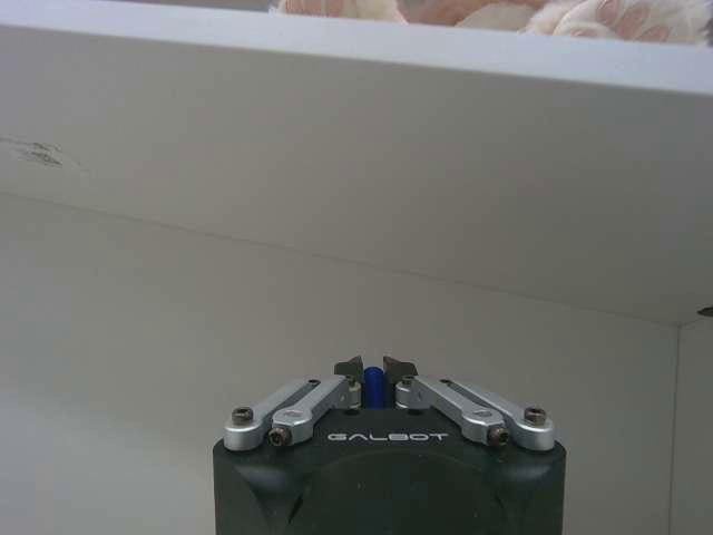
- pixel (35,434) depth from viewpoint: 32.4 cm.
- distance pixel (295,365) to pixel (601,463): 21.1 cm.
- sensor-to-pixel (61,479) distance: 31.5 cm.
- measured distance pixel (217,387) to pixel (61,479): 13.3 cm.
